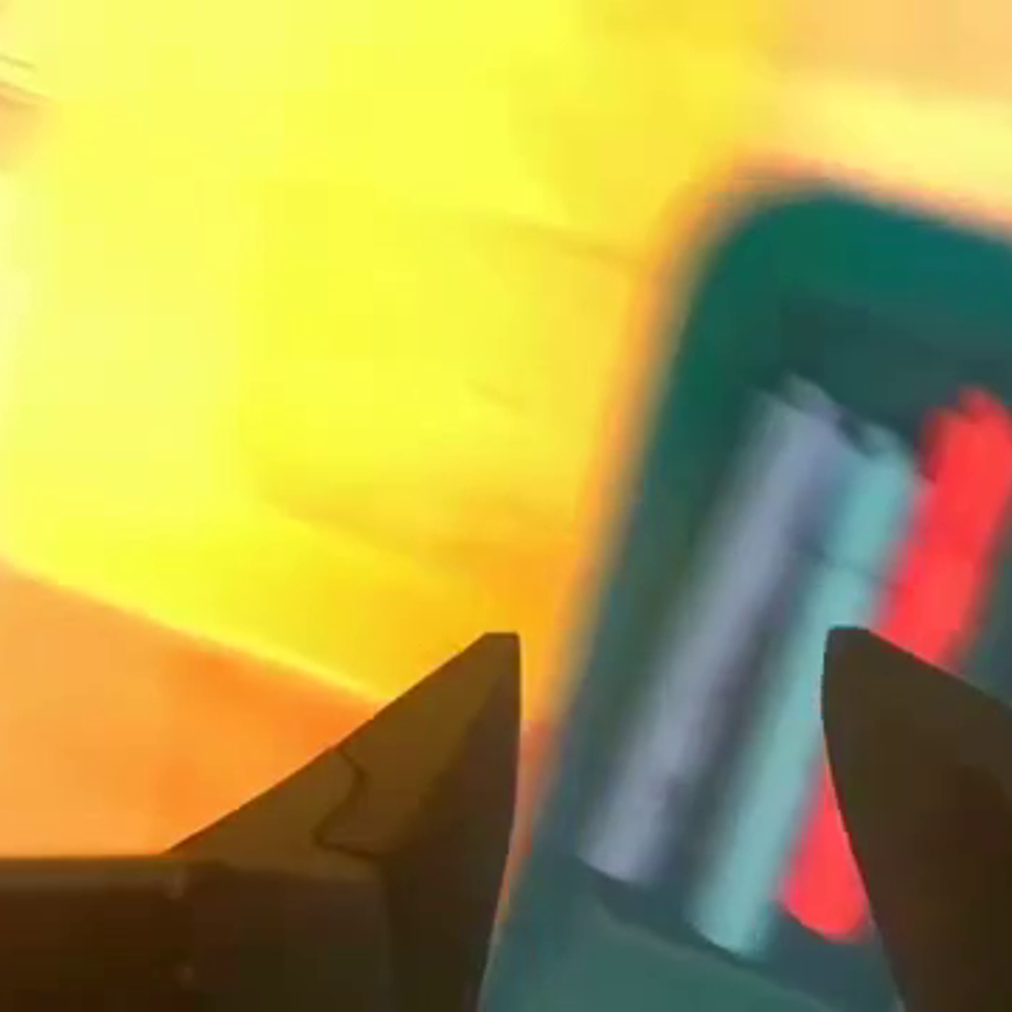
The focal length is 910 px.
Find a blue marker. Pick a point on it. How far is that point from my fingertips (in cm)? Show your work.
Where the fingertips would meet: pixel (679, 668), depth ≈ 10.9 cm
Blue marker: pixel (777, 774), depth ≈ 21.8 cm
Forward = object depth - fingertip depth = 21.8 - 10.9 = 10.9 cm
Right of the fingertips ≈ 3.4 cm
Down from the fingertips ≈ 4.4 cm
Straight-line distance = √(forward² + right² + down²) = √(10.9² + 3.4² + 4.4²) = 12.2 cm
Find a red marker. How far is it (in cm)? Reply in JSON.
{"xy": [976, 451], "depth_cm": 19.8}
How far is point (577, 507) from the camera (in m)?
0.221
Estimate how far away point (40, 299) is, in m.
0.251
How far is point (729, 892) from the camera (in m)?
0.225
